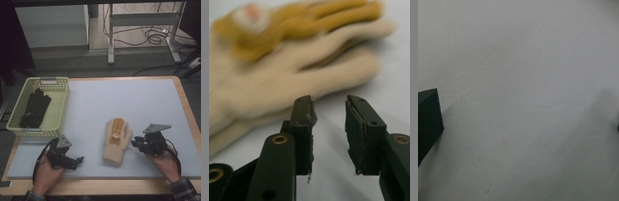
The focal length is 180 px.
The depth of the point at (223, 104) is 13cm.
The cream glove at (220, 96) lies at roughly 13cm from the camera.
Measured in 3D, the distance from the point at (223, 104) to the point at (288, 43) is 7cm.
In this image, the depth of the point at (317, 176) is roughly 12cm.
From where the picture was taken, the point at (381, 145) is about 7cm away.
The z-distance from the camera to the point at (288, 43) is 15cm.
